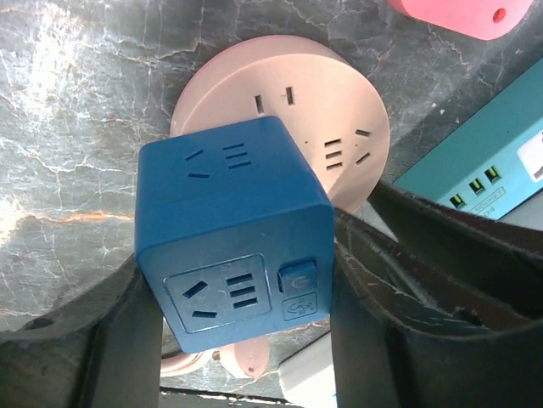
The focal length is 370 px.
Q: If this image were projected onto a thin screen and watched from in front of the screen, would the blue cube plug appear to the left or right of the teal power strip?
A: left
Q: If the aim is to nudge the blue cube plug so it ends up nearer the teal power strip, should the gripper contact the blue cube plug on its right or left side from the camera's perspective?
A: left
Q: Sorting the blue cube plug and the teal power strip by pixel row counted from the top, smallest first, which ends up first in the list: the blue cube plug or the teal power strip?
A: the teal power strip
